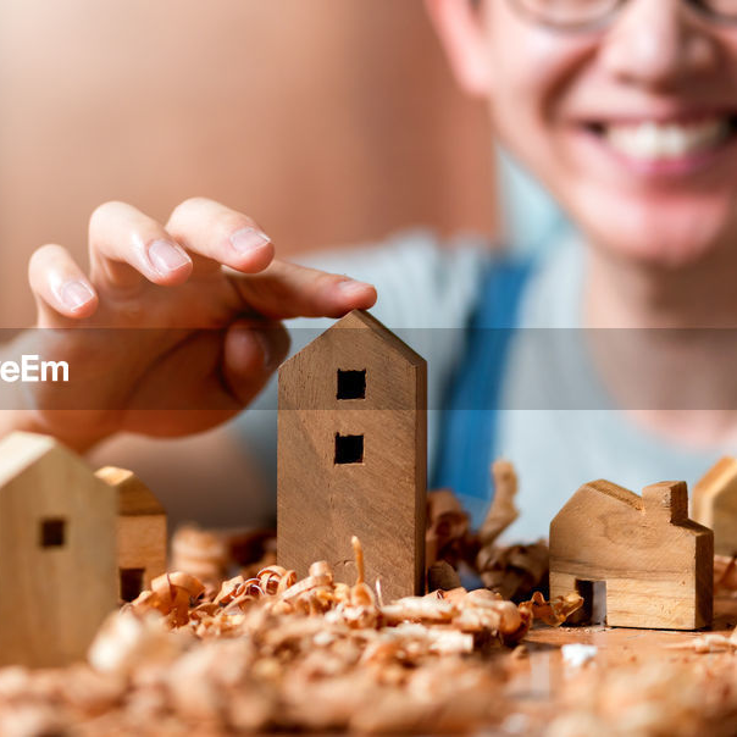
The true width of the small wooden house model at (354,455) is five centimetres.
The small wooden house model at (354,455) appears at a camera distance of sixty-five centimetres.
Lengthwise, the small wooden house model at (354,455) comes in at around ten centimetres.
